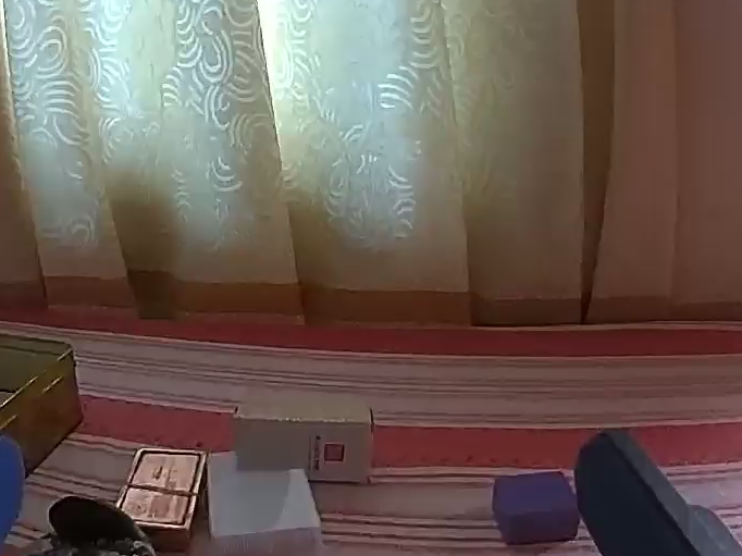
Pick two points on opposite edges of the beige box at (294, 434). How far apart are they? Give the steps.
Physical span ≈ 7.7 cm
Edge pixels: (234, 430), (372, 441)
Span in the image = √((372 - 234)² + (441 - 430)²) = 138 px
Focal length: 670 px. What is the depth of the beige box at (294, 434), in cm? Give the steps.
Depth = focal length × physical span / span in the image = 670 × 7.7 / 138 = 37.4 cm
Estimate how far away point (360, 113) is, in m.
0.55
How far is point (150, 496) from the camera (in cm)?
32.3
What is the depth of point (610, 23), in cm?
49.2
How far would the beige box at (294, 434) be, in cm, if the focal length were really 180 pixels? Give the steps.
Depth = focal length × physical span / span in the image = 180 × 7.7 / 138 = 10.0 cm
